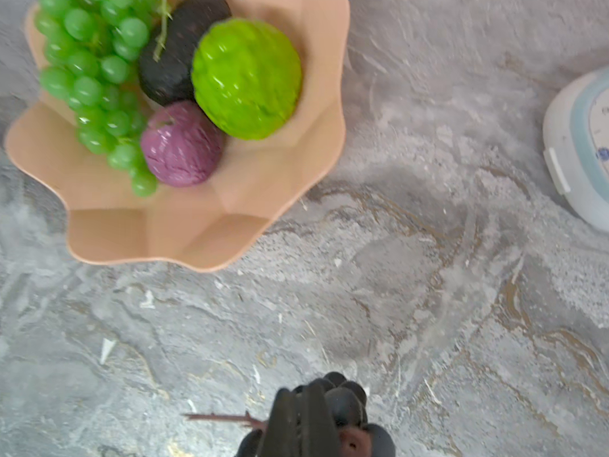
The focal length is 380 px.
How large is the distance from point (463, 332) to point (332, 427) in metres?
0.225

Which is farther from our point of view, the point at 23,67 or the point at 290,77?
the point at 23,67

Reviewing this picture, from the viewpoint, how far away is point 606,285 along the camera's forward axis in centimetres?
26.9

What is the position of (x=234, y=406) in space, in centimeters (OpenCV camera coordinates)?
(-5.3, 12.2, 29.5)

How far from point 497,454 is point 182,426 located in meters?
0.221

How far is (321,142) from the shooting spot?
24.4 cm

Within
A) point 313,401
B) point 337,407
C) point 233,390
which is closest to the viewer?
point 313,401

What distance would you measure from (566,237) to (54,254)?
40.0cm

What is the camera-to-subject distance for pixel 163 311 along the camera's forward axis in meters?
0.308

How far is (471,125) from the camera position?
28.6 cm

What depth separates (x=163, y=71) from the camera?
0.264 m

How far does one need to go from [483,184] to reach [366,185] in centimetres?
8.5

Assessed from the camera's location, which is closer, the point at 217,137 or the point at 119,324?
the point at 217,137

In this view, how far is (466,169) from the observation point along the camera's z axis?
285 millimetres

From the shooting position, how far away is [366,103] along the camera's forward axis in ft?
0.976

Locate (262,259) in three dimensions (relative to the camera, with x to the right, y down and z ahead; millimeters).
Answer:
(-34, 21, 300)

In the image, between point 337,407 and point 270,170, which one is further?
point 270,170

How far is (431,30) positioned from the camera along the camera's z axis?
295 mm

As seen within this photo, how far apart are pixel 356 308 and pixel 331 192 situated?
83mm

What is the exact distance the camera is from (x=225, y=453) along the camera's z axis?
294 millimetres

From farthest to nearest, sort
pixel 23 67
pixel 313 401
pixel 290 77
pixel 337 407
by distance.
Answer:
pixel 23 67
pixel 290 77
pixel 337 407
pixel 313 401

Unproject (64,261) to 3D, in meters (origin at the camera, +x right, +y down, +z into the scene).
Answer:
(-0.205, 0.025, 0.322)

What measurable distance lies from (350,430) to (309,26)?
24.4 centimetres
